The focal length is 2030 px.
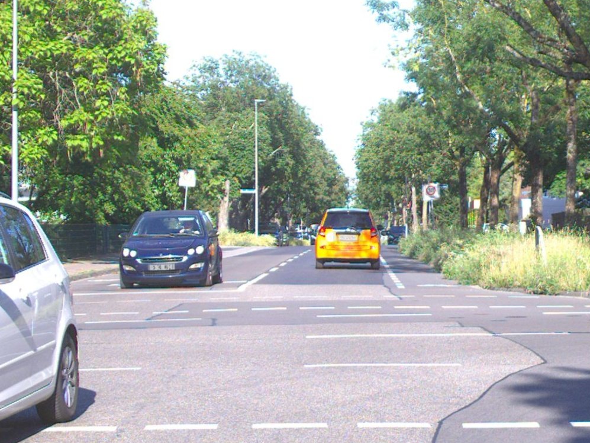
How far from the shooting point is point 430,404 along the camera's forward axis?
49.0ft

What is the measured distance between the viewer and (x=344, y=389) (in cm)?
1598

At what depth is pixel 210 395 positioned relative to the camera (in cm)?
1574

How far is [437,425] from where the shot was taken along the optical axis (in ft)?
44.3

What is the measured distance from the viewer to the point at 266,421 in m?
13.9

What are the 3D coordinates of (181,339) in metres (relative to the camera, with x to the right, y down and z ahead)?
(-1.27, 1.32, 22.87)

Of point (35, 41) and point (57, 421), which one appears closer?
point (57, 421)

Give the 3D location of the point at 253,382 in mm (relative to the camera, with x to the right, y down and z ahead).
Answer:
(-343, 1326, 16786)

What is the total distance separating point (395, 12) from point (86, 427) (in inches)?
1750

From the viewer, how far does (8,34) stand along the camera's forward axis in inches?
2045

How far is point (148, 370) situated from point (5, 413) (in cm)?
659

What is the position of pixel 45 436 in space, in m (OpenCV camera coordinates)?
(-1.61, 1.38, 13.18)

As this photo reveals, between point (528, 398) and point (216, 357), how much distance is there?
5395 millimetres

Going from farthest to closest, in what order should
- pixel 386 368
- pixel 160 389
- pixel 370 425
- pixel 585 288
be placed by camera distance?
pixel 585 288 → pixel 386 368 → pixel 160 389 → pixel 370 425

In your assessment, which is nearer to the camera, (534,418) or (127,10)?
(534,418)

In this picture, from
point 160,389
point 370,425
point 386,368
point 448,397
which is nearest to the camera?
point 370,425

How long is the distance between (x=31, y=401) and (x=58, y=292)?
104 centimetres

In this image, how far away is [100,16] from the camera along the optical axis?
2237 inches

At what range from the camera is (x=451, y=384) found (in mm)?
16448

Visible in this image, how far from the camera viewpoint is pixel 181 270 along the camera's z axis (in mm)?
37266

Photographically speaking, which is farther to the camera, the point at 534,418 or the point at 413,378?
the point at 413,378

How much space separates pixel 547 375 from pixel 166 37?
38.3 meters

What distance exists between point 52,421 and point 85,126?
39810 millimetres
